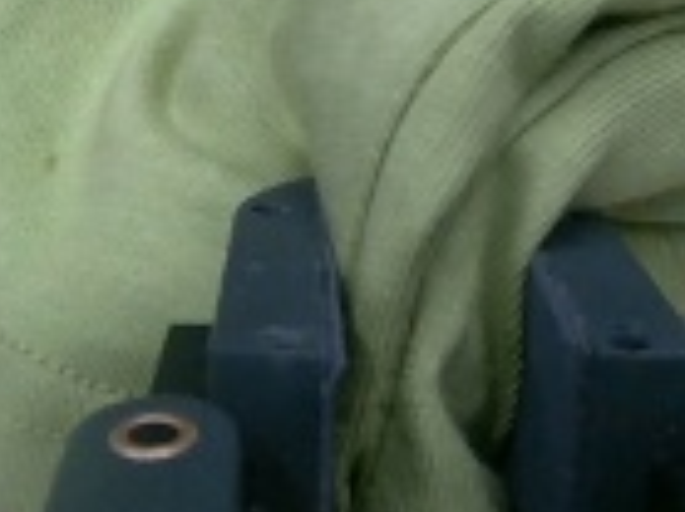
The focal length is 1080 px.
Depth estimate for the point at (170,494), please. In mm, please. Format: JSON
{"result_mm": 65}
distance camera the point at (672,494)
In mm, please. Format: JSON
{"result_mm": 75}
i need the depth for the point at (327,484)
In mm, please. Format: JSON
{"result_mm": 79}
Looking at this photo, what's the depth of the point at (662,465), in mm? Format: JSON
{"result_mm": 76}
